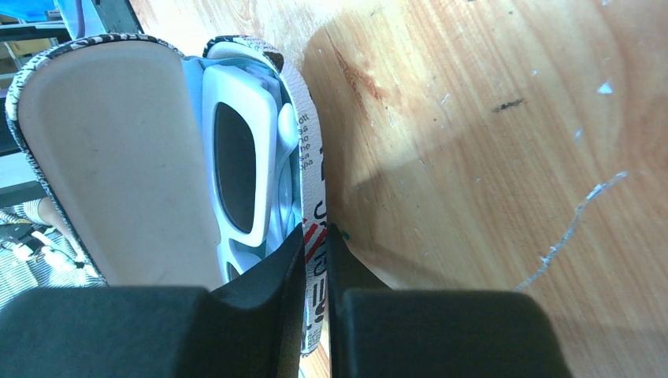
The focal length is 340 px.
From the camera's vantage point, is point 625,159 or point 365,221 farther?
point 365,221

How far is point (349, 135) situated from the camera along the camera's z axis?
11.9 centimetres

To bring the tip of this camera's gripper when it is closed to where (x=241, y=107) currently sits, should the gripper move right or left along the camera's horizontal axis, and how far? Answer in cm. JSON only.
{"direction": "left", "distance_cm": 2.3}

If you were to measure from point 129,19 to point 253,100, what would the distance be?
0.279m

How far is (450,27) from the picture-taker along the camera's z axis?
0.077m

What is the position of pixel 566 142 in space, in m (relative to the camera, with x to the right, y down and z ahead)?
(0.047, -0.009, 0.067)

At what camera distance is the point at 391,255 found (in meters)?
0.125

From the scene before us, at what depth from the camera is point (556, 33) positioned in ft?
0.203

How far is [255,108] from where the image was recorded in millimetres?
104

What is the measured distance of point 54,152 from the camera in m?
0.101

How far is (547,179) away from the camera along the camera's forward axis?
72mm

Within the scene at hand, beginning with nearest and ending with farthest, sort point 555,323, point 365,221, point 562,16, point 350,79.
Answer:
point 562,16, point 555,323, point 350,79, point 365,221

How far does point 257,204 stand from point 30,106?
0.228ft

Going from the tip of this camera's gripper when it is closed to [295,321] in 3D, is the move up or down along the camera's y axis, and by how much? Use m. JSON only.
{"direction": "down", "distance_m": 0.018}

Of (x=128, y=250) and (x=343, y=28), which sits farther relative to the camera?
(x=128, y=250)

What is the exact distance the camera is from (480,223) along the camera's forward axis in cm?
9.0

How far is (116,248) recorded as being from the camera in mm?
124

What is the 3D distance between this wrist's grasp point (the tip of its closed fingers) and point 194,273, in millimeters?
60

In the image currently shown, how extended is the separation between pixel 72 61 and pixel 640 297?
148 millimetres

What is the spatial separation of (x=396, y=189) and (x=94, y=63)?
0.320 ft

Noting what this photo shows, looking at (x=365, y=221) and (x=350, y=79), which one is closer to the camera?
(x=350, y=79)

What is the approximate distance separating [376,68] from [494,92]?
0.036 metres

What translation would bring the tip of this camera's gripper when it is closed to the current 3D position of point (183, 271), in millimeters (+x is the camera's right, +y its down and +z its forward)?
(-59, 18, 1)

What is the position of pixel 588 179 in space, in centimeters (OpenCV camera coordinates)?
(5.1, -0.1, 6.6)

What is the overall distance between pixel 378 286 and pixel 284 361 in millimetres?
27

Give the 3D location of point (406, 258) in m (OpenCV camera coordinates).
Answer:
(0.027, 0.025, 0.119)

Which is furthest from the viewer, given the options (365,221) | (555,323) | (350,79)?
(365,221)
